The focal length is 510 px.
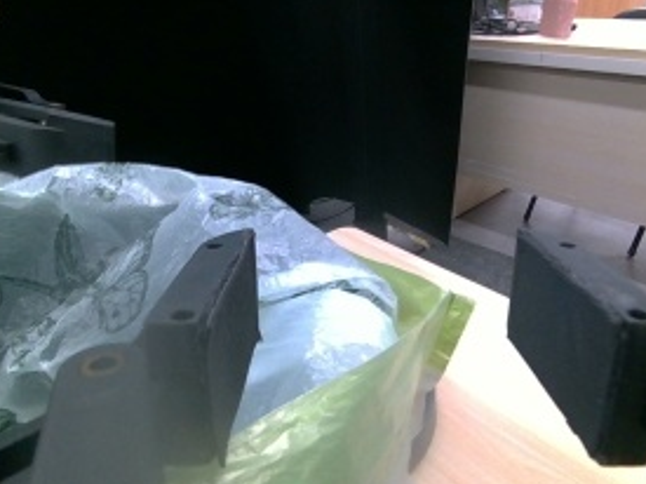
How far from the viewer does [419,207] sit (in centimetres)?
168.6

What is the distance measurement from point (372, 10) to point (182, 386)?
1.596 meters

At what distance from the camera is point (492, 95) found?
167.5 cm

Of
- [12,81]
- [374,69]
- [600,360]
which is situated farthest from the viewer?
[374,69]

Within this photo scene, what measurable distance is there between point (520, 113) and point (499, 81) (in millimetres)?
128

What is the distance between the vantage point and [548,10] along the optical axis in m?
1.556

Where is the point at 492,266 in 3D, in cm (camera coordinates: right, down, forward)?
(59.2, 8.6, 176.5)

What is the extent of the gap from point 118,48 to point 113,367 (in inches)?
56.24

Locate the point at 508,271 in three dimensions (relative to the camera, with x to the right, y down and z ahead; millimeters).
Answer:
(636, 100, 1725)

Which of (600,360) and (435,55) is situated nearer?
(600,360)

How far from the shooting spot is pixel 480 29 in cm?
175.6

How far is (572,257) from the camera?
8.8cm

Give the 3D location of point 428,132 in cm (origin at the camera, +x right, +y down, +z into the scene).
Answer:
(32.1, -33.1, 153.0)

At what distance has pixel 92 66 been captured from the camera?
1284 millimetres

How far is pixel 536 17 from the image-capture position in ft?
5.571

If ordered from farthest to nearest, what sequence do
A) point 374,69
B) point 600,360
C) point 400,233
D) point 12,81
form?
point 400,233, point 374,69, point 12,81, point 600,360

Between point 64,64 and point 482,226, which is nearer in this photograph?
point 64,64

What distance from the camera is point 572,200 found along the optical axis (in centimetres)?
159.5

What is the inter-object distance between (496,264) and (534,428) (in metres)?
1.421

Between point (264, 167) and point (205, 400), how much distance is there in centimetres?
171.2

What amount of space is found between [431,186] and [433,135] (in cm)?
17.3

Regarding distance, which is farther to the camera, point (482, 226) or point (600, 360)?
point (482, 226)

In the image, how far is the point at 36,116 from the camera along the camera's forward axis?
26.1cm
